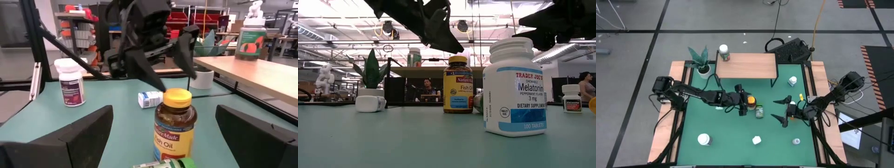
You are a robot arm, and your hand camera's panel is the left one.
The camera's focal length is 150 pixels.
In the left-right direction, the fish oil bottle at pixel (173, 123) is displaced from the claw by 2.5 centimeters to the right.
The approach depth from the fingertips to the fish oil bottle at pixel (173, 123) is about 9.8 centimeters.
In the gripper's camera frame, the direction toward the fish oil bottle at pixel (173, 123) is down.
